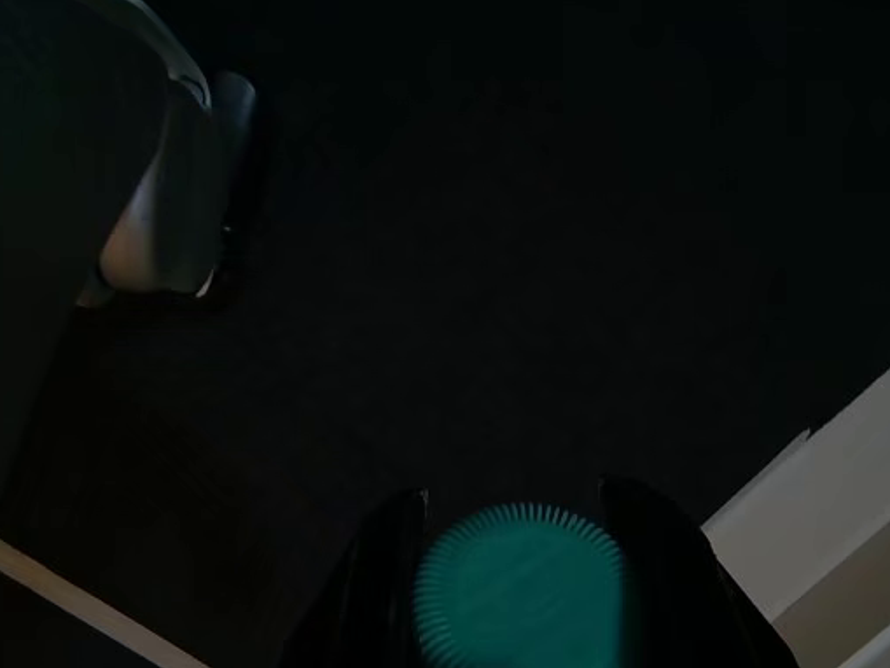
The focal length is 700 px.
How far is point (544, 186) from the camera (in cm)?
53.1
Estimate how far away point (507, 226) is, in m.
0.540
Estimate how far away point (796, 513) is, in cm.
60.5
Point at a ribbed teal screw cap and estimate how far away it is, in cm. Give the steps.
Location: (527, 611)
Edges: (417, 639), (633, 639)
Size in the image = 633 - 417 = 216 px
True size ~ 2.5 cm
Distance from the camera = focal length * true size / size in the image = 700 * 2.5 / 216 = 8.1 cm
